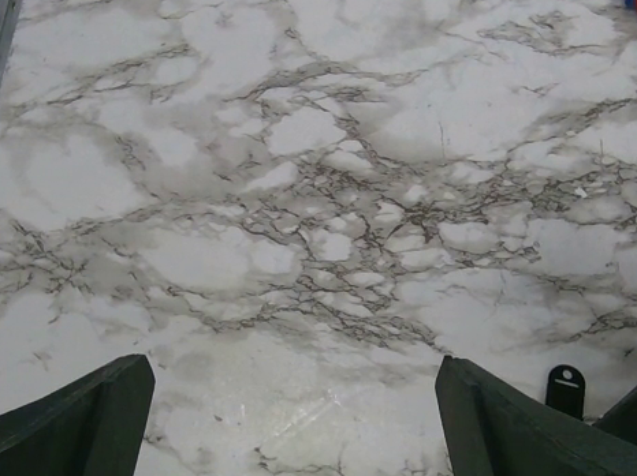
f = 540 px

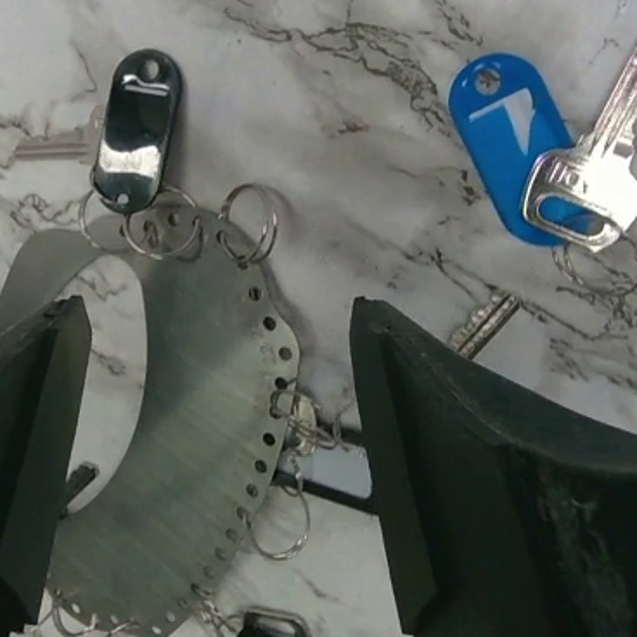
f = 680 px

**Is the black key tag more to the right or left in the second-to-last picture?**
Right

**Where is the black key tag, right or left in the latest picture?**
Left

